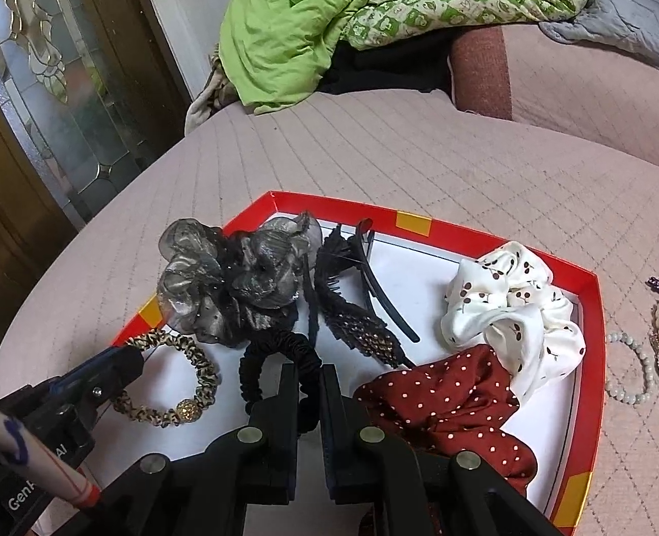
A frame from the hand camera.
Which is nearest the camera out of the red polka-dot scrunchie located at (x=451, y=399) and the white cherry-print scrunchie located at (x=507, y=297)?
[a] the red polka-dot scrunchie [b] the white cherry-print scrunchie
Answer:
[a] the red polka-dot scrunchie
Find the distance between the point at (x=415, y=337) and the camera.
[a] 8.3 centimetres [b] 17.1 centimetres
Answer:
[b] 17.1 centimetres
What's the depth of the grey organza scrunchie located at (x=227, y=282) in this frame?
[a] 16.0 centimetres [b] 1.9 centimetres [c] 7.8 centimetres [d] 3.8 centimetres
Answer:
[a] 16.0 centimetres
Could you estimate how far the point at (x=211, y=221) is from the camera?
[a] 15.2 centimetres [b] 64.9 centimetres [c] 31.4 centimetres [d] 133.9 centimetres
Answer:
[c] 31.4 centimetres
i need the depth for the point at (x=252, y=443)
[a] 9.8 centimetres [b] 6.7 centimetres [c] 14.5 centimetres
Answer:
[b] 6.7 centimetres
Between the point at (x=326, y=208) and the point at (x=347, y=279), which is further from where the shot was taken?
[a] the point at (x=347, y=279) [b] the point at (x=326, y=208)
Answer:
[b] the point at (x=326, y=208)
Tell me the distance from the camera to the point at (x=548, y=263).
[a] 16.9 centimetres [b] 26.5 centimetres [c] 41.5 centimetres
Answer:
[a] 16.9 centimetres
